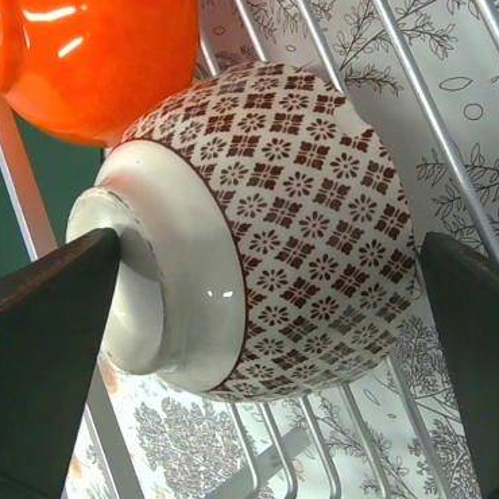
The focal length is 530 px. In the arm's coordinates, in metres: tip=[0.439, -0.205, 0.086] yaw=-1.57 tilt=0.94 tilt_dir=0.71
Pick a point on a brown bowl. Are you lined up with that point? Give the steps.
Brown bowl: at (273, 229)
Going straight down, the gripper lands at: (270, 244)
Error right in the image ~ 0.015 m
Error up in the image ~ 0.012 m
Image right, in the arm's axes = (cos(yaw), sin(yaw)) = (cos(-1.57), sin(-1.57)) = (0.001, -1.000)
Image up, in the arm's axes = (-sin(yaw), cos(yaw)) = (1.000, 0.001)
Move = error right * image right + error up * image up = 0.015 * (0.001, -1.000) + 0.012 * (1.000, 0.001) = (0.012, -0.015) m
Goal = tip + move = (0.439, -0.205) + (0.012, -0.015) = (0.451, -0.220) m
Length of the move = sqrt(0.012**2 + (-0.015)**2) = 0.019 m
Lined up (within 0.02 m)? 0.019 < 0.02, so yes
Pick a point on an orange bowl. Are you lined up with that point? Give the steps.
Orange bowl: at (77, 7)
Going straight down, the gripper lands at: (270, 244)
Error right in the image ~ -0.075 m
Error up in the image ~ 0.068 m
Image right, in the arm's axes = (cos(yaw), sin(yaw)) = (cos(-1.57), sin(-1.57)) = (0.001, -1.000)
Image up, in the arm's axes = (-sin(yaw), cos(yaw)) = (1.000, 0.001)
Move = error right * image right + error up * image up = -0.075 * (0.001, -1.000) + 0.068 * (1.000, 0.001) = (0.068, 0.075) m
Goal = tip + move = (0.439, -0.205) + (0.068, 0.075) = (0.507, -0.130) m
Length of the move = sqrt(0.068**2 + 0.075**2) = 0.101 m
Lined up (within 0.02 m)? 0.101 >= 0.02, so no
